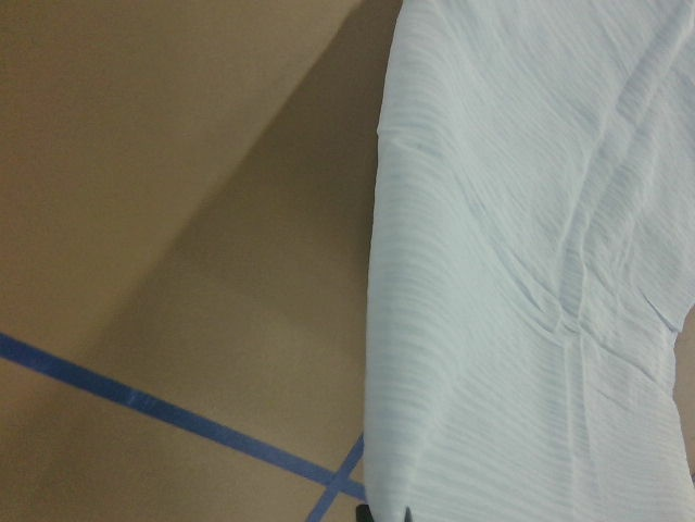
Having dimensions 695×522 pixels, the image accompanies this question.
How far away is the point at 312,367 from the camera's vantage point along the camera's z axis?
0.288 meters

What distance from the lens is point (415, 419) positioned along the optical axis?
0.627ft

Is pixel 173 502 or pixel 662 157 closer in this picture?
pixel 173 502

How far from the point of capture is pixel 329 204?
10.84 inches

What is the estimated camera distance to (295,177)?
265mm

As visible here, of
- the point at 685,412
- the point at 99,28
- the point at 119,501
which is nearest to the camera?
the point at 99,28

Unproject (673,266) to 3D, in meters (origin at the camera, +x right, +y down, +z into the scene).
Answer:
(0.251, 0.002, 0.387)

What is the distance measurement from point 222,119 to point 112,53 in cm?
5.4

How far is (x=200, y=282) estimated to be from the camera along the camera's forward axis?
25.6cm

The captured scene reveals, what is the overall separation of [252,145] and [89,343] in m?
0.124

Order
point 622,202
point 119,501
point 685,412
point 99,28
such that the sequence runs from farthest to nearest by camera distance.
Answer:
1. point 685,412
2. point 622,202
3. point 119,501
4. point 99,28

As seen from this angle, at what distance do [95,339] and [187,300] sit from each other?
0.046m

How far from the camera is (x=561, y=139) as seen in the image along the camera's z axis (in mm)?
327

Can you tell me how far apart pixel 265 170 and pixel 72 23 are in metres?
0.104

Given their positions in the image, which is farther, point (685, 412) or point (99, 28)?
point (685, 412)

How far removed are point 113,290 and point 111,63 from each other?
0.104 m

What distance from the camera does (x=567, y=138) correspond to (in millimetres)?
329

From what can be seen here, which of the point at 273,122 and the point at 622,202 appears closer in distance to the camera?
the point at 273,122

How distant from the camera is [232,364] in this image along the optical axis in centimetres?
26.9

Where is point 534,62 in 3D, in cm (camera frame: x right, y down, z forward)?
(11.4, -12.2, 30.7)

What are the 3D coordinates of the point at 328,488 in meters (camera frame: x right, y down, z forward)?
(-0.012, 0.133, 0.299)

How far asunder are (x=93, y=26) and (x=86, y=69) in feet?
0.061

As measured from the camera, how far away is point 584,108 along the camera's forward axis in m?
0.330
